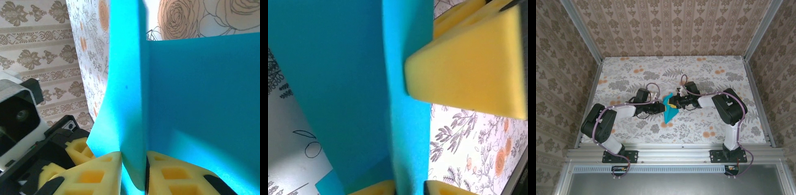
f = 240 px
Which is nearer to us in this shot, the point at (367, 140) or the point at (480, 154)?
the point at (367, 140)

Under 0.054 m from the camera, the sheet at (326, 48)?
no

Camera-to-point at (483, 103) range?
approximately 0.076 m

Tell me: the point at (398, 154) or the point at (452, 12), which is nearer the camera?
the point at (398, 154)

From where this photo was taken, how far away is the point at (287, 24)?
approximately 0.093 m

From the camera's point of view, is the point at (412, 10) more than 0.041 m away?
yes

